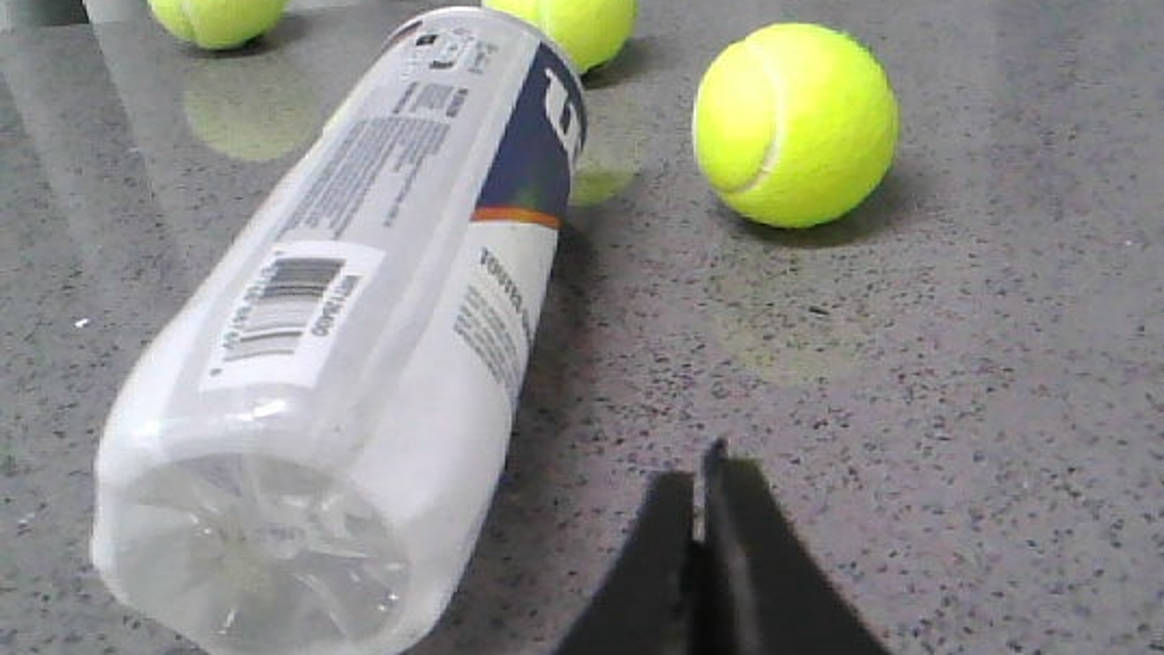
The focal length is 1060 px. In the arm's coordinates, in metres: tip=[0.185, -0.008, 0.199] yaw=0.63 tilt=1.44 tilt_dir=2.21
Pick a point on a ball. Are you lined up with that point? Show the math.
Ball: at (794, 124)
Where the gripper would land if lowered straight down: below the image
Offset right in the image: about 0.026 m
Offset up in the image: about 0.215 m
Image right, in the arm's axes = (cos(yaw), sin(yaw)) = (cos(0.63), sin(0.63)) = (0.808, 0.589)
Image up, in the arm's axes = (-sin(yaw), cos(yaw)) = (-0.589, 0.808)
Move = offset right * image right + offset up * image up = 0.026 * (0.808, 0.589) + 0.215 * (-0.589, 0.808) = (-0.106, 0.189) m
New position = tip + move = (0.185, -0.008) + (-0.106, 0.189) = (0.079, 0.181) m
Length of the move = sqrt((-0.106)^2 + 0.189^2) = 0.217 m
Lined up (within 0.02 m)? 0.217 >= 0.02, so no
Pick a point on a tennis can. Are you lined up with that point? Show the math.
Tennis can: at (382, 326)
Where the gripper would land if lowered straight down: below the image
Offset right in the image: about -0.064 m
Offset up in the image: about 0.086 m
Image right, in the arm's axes = (cos(yaw), sin(yaw)) = (cos(0.63), sin(0.63)) = (0.808, 0.589)
Image up, in the arm's axes = (-sin(yaw), cos(yaw)) = (-0.589, 0.808)
Move = offset right * image right + offset up * image up = -0.064 * (0.808, 0.589) + 0.086 * (-0.589, 0.808) = (-0.102, 0.032) m
New position = tip + move = (0.185, -0.008) + (-0.102, 0.032) = (0.083, 0.024) m
Length of the move = sqrt((-0.102)^2 + 0.032^2) = 0.107 m
Lined up (within 0.02 m)? 0.107 >= 0.02, so no
